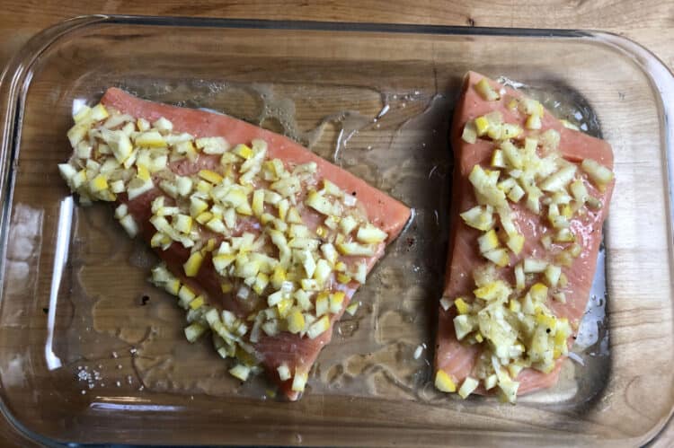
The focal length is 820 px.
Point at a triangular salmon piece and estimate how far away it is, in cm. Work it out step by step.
Location: (237, 225)
Edges: (84, 109), (350, 309)
Size in the image = sqrt((350 - 84)^2 + (309 - 109)^2) = 333 px
Real size ≈ 15.3 cm
Depth = focal length * real size / size in the image = 820 * 15.3 / 333 = 37.7 cm
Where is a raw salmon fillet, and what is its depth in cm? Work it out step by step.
Location: (206, 274)
Edges: (114, 88), (338, 317)
Size in the image = sqrt((338 - 114)^2 + (317 - 88)^2) = 320 px
Real size ≈ 15.0 cm
Depth = focal length * real size / size in the image = 820 * 15.0 / 320 = 38.4 cm
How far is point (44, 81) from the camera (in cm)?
39.4
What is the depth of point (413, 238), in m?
0.396
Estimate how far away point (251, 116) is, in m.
0.402
